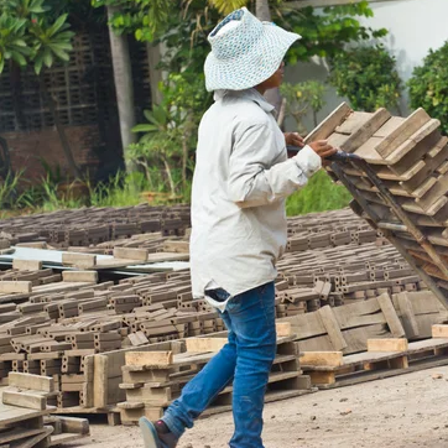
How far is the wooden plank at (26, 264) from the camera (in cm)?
1198.4
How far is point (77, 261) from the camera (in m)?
12.031
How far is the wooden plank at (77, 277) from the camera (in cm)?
1153.1
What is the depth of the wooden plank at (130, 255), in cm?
1226.6
